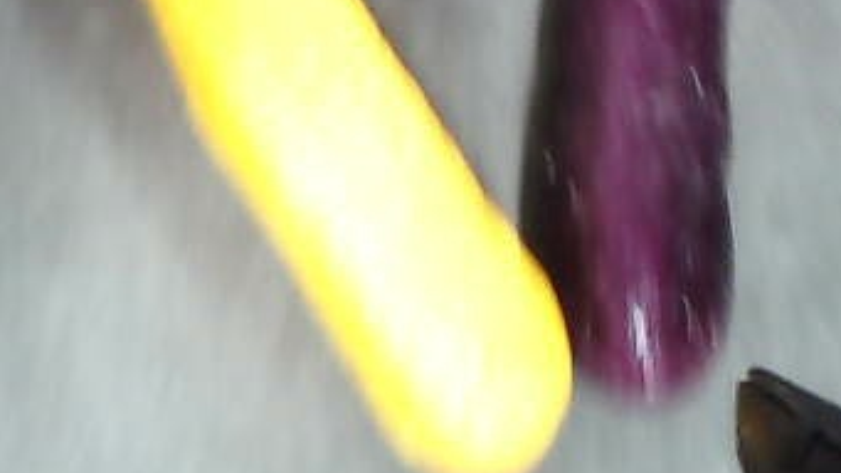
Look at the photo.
**Question:** Would a rule saying the gripper must be to the right of the eggplant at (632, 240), in the camera's view, be satisfied? Answer in JSON.
**Answer:** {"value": "no"}

**Question:** If horizontal pixel positions are counted from the image's left edge, is the eggplant's value smaller or larger than the gripper's? Answer in JSON.
**Answer:** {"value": "larger"}

